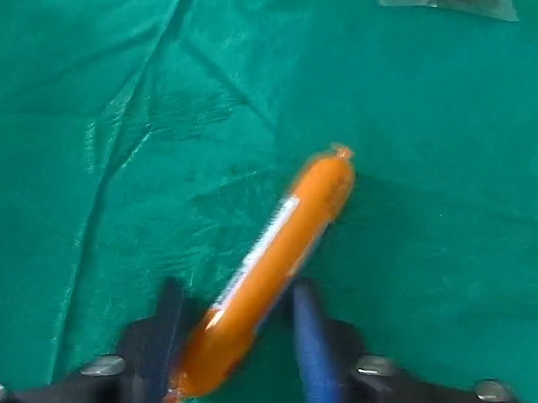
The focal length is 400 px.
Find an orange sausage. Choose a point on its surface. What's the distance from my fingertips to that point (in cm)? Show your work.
Where the fingertips would meet: pixel (237, 299), depth ≈ 12.9 cm
Orange sausage: pixel (272, 265), depth ≈ 11.6 cm
Ahead = object depth − fingertip depth = 11.6 − 12.9 = -1.3 cm
Right of the fingertips ≈ 1.0 cm
Down from the fingertips ≈ -1.4 cm
Straight-line distance = √(ahead² + right² + down²) = √((-1.3)² + 1.0² + (-1.4)²) = 2.2 cm
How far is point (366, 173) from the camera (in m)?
0.143
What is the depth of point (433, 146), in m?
0.147
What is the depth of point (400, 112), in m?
0.153
